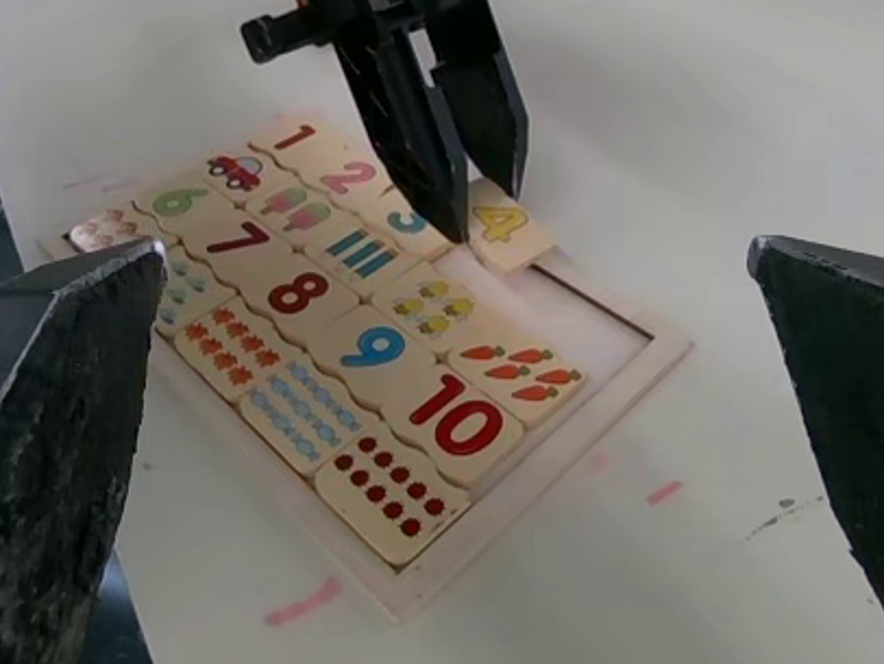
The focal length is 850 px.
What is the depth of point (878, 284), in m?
0.076
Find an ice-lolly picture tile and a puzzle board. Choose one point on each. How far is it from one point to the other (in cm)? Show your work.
Ice-lolly picture tile: at (301, 408), depth ~ 25.1 cm
Puzzle board: at (403, 382), depth ~ 25.6 cm
Offset across the image ~ 3.1 cm
Depth offset = 25.6 - 25.1 = 0.5 cm
Straight-line distance = sqrt(offset across the image**2 + depth offset**2) = sqrt(3.1**2 + 0.5**2) = 3.1 cm
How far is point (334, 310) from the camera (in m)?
0.281
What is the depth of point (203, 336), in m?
0.275
